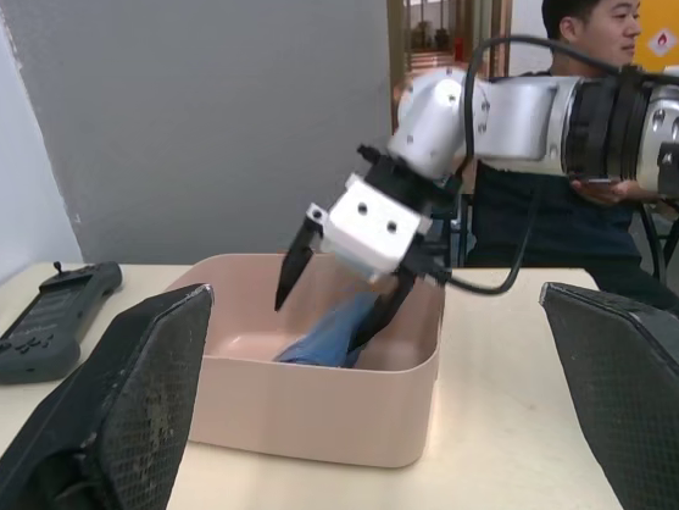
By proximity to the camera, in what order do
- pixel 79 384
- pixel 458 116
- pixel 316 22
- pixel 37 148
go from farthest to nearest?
pixel 37 148 → pixel 316 22 → pixel 458 116 → pixel 79 384

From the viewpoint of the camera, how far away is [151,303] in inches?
3.27

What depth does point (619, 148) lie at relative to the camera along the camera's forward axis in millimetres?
274

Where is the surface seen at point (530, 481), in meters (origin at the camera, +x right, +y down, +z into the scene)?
(0.127, 0.150, 0.322)

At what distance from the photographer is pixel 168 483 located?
7.4 cm

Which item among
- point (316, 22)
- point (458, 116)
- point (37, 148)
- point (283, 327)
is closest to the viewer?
point (458, 116)

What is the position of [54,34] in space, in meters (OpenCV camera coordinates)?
(-0.406, -0.313, 0.677)

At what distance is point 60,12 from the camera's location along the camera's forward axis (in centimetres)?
66.1

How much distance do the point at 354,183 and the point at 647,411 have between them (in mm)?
237

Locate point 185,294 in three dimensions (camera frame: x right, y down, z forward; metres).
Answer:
(-0.028, 0.007, 0.089)

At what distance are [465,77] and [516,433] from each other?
25.5cm

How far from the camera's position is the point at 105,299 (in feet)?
2.039

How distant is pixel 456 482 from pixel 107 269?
19.70 inches

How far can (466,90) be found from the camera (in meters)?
0.302

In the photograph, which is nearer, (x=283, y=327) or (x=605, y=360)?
(x=605, y=360)

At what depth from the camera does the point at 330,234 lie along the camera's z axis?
0.917 ft

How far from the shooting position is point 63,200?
0.801 meters

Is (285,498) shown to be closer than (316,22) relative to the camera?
Yes

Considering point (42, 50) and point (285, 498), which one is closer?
point (285, 498)

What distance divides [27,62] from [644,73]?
0.788 metres

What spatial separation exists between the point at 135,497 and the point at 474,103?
298mm

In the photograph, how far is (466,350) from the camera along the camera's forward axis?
0.451m

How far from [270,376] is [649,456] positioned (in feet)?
0.846
